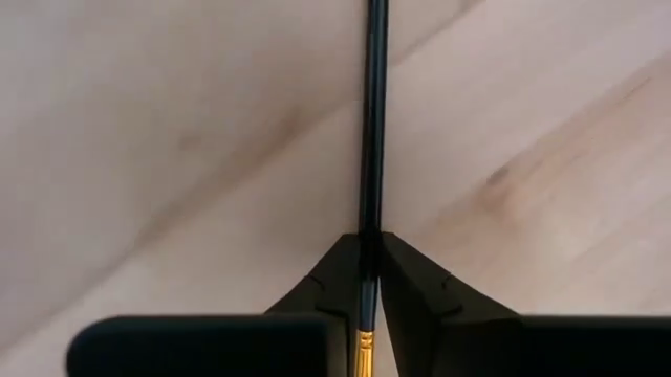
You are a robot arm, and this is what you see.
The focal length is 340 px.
Query: Find the depth of the gold ferrule at (x=365, y=351). Measure in centimetres. Round it.
Result: Looks like 10 centimeters.
Query: Let me know the depth of the thin dark paintbrush at (x=369, y=125). Measure in centimetres. Round it.
Result: 8 centimeters.
Query: Estimate the distance from the camera to pixel (x=105, y=23). Measure in centimetres. Round it.
Result: That's 8 centimeters.
Query: How far from the thin dark paintbrush at (x=369, y=125) is the gold ferrule at (x=365, y=351) in centimetres? Round it.
Result: Close to 6 centimeters.
Query: Guess how far pixel (x=196, y=154) is from the lens. Measure in centimetres. Round it.
Result: I'd say 8 centimeters.
Query: Distance of pixel (x=264, y=82) relative to pixel (x=559, y=231) in centimetres? Round it.
Result: approx 9 centimeters
Query: Find the distance between pixel (x=264, y=82) and the camera. Measure in centimetres. Round it.
Result: About 8 centimeters.
